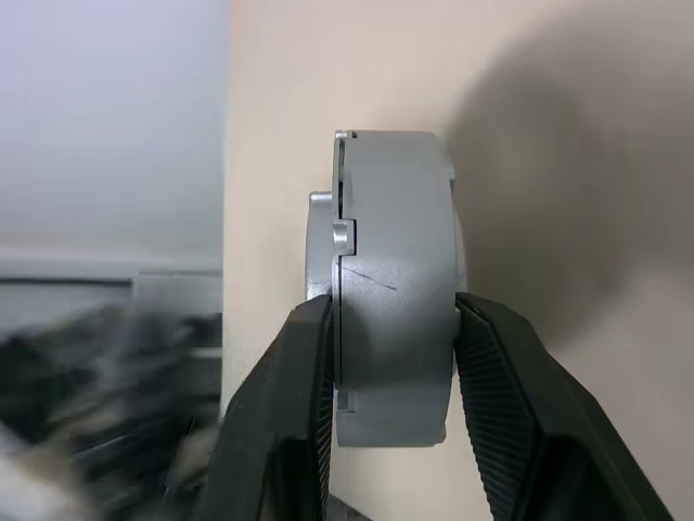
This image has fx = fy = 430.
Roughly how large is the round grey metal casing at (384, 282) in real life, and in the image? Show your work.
Physical size ≈ 7.2 cm
Endpoints: (384, 131), (384, 445)
Size in pixels = 445 - 131 = 314 px
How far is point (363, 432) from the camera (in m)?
0.095
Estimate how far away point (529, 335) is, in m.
0.072
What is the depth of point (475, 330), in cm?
7.8
